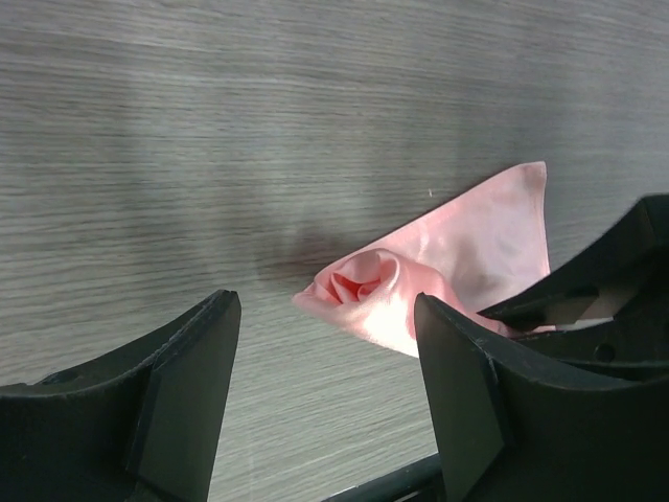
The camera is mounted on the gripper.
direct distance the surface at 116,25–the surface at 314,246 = 11.5 cm
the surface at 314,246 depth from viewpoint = 19.7 cm
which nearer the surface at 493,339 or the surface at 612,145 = the surface at 493,339
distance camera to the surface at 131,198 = 15.6 cm
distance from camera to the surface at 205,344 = 11.0 cm
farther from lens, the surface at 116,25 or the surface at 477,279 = the surface at 477,279
